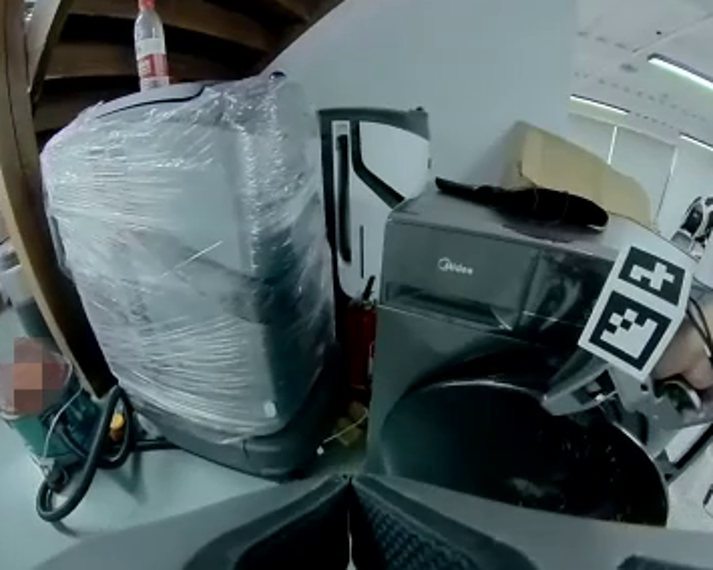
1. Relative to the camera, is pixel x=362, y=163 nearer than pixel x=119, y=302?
no
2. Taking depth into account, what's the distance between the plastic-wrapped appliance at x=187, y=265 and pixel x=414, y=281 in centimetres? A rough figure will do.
44 centimetres
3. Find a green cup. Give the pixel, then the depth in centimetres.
green cup not found
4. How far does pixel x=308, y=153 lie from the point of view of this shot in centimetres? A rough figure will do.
72 centimetres
